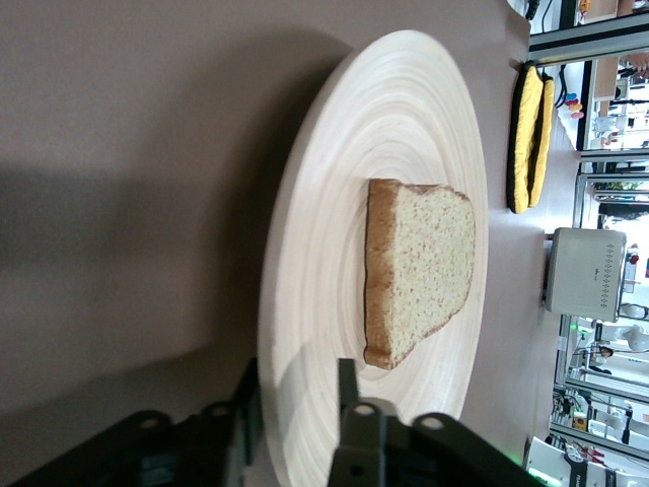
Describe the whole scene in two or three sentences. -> A slice of bread rests on a round, pale wooden plate on a grey-brown surface, with black gripper fingers reaching in. Beyond it are a yellow and black padded item and a light-coloured box-like device. The background shows a cluttered indoor workspace behind metal framing, and the whole view is turned on its side.
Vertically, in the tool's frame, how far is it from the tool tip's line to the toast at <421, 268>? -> 0.040 m up.
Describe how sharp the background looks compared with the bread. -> Slightly softer and less detailed
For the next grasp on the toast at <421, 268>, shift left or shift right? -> Right.
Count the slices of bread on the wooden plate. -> One
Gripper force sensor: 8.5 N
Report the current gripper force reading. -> The gripper force sensor reads 8.5 N.
